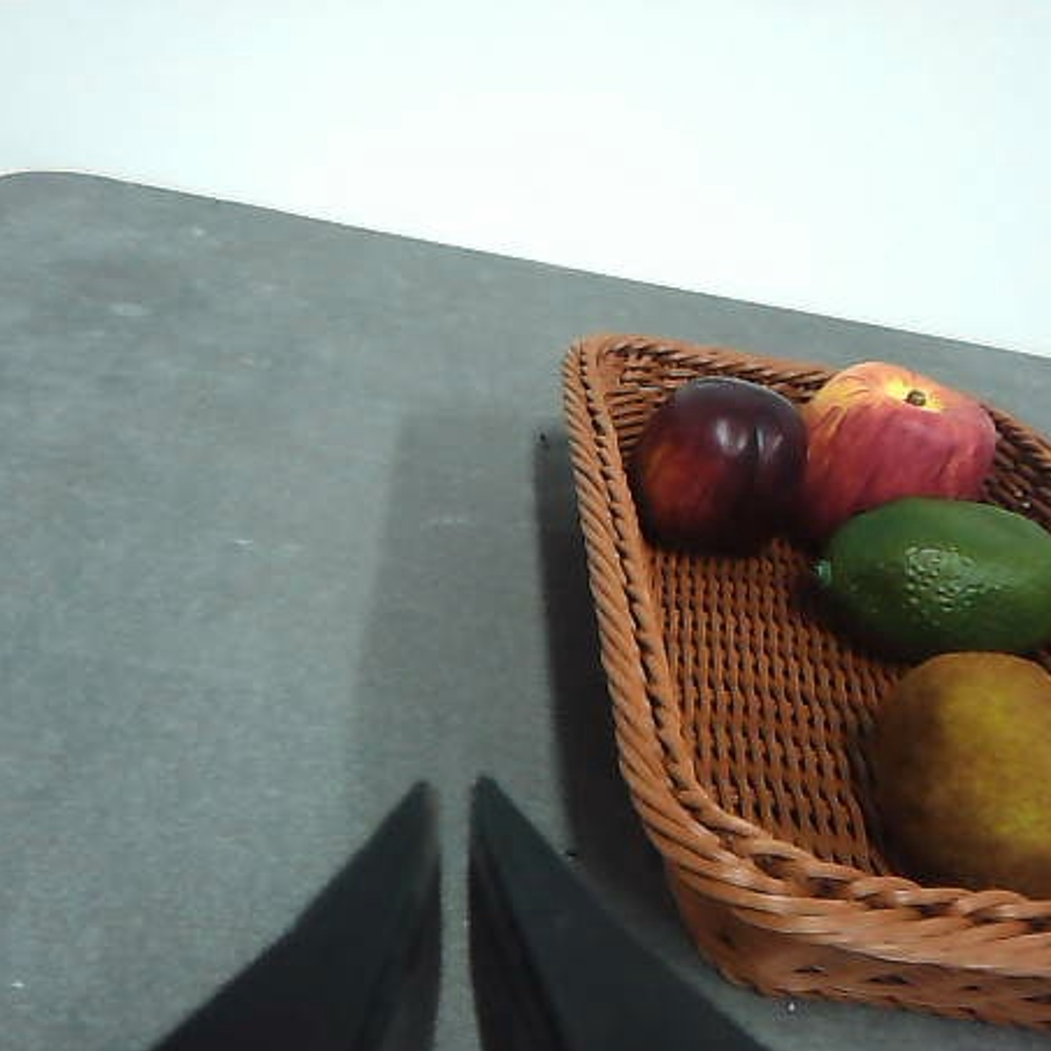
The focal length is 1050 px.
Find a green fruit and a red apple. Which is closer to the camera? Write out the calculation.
Green fruit: at (931, 578), depth: about 33.3 cm
Red apple: at (894, 435), depth: about 37.1 cm
Depths: 33.3 < 37.1
Closer to the camera: green fruit
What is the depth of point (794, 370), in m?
0.435
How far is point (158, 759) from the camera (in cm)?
27.2
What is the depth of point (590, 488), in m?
0.321
